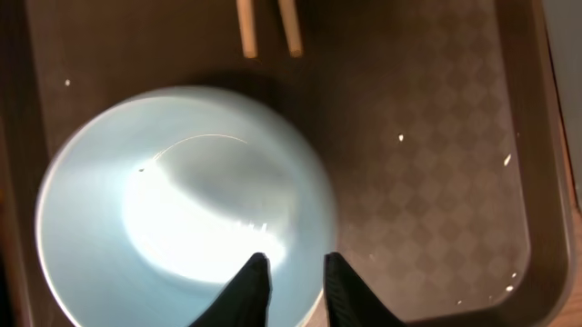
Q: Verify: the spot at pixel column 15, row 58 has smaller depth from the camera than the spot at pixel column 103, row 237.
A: no
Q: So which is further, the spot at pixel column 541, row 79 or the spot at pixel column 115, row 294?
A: spot at pixel column 541, row 79
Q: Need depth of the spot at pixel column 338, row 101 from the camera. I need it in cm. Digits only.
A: 17.1
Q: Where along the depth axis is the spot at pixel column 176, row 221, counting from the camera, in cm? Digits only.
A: 14.1
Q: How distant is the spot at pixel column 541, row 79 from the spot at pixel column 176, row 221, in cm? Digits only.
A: 21.8
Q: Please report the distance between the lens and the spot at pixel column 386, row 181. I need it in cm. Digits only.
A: 17.2
